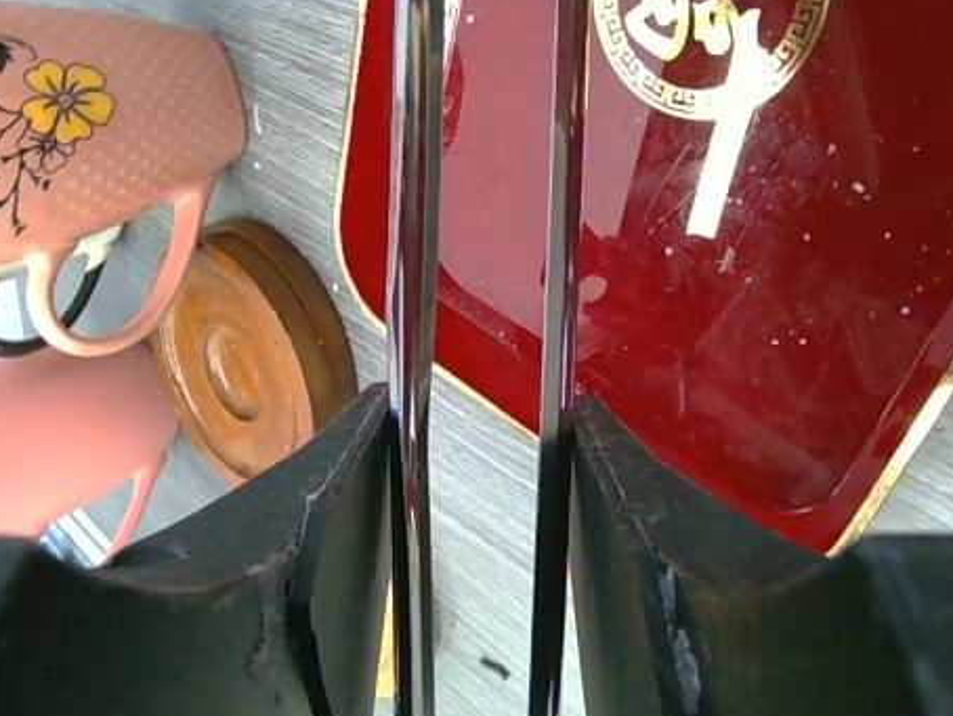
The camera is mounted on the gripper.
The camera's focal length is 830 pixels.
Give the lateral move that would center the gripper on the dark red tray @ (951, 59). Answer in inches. Right: 3.4 inches
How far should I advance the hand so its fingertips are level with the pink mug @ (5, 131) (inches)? 3.9 inches
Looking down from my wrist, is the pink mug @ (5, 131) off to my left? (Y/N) Y
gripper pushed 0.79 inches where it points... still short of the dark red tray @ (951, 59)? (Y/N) Y
